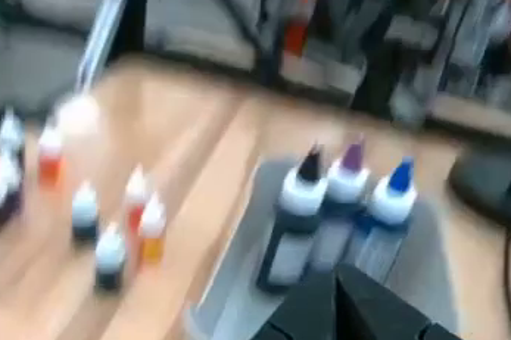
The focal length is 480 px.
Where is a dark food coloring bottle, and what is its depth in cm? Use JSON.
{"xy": [295, 225], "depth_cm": 30.9}
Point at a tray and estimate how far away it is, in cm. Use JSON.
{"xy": [230, 314], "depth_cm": 32.6}
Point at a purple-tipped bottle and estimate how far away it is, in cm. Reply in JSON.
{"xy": [348, 175], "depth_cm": 32.3}
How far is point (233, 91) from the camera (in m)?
0.665
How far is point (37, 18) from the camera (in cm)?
68.2
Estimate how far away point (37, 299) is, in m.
0.306
